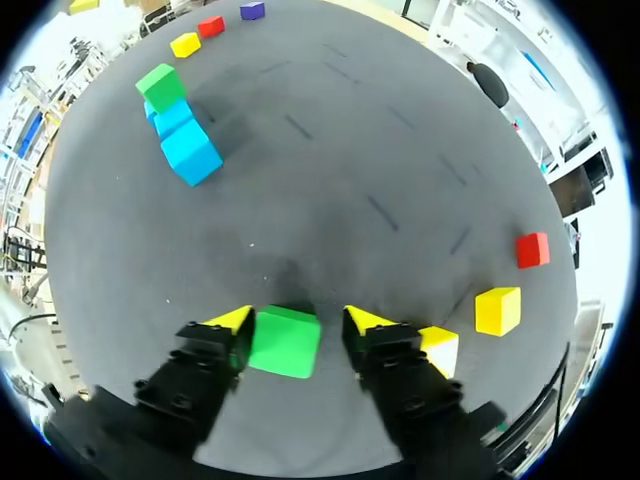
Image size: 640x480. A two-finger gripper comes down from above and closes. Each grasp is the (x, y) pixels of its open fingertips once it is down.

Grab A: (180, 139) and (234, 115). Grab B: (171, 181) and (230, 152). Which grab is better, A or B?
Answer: B

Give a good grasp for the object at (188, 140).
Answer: [[169, 180], [225, 137]]

